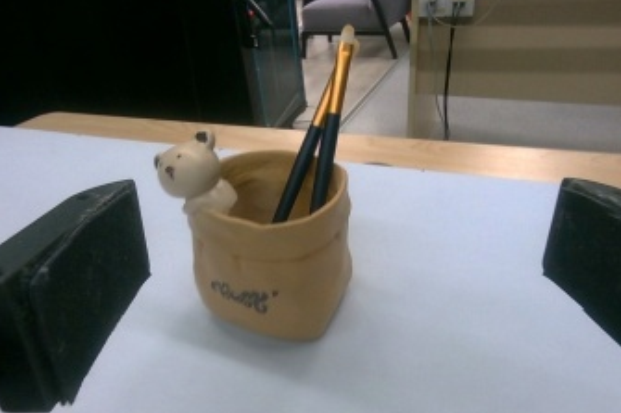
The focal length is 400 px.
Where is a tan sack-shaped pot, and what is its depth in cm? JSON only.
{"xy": [271, 267], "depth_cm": 17.9}
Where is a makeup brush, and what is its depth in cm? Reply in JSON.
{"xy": [347, 43], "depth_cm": 19.9}
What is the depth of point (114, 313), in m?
0.08
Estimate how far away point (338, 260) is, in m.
0.20
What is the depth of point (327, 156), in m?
0.20
